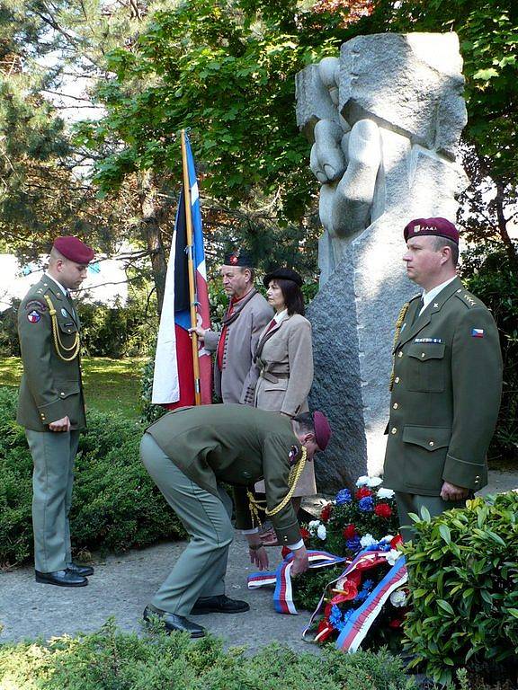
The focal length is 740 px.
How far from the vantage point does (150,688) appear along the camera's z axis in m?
2.66

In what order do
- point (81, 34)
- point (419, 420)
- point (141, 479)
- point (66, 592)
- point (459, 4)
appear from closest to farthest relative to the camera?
point (419, 420)
point (66, 592)
point (141, 479)
point (459, 4)
point (81, 34)

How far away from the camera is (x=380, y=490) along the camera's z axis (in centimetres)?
430

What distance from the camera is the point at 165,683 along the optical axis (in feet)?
9.02

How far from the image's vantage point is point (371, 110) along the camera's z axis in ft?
17.3

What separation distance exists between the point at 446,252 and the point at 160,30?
7.23 meters

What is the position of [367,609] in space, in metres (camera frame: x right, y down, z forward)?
(0.51, 1.24, 3.47)

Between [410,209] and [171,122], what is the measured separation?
17.3ft

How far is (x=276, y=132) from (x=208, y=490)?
6.62 meters

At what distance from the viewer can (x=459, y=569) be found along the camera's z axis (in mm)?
2779

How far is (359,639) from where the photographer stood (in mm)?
3379

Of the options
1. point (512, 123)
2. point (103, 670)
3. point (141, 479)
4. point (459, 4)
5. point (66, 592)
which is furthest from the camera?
point (512, 123)

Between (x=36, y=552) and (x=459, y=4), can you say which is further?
(x=459, y=4)

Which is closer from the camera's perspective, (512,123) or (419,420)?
(419,420)

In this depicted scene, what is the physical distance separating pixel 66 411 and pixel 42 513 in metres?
0.64

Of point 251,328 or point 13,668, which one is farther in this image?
point 251,328

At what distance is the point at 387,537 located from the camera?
3963mm

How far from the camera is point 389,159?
5324 mm

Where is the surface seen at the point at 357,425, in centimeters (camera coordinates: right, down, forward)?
(70, 57, 528)

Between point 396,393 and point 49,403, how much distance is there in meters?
2.17

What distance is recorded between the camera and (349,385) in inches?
210

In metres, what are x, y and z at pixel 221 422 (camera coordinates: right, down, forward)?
(-0.18, 0.38, 3.66)

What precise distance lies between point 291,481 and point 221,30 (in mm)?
7474
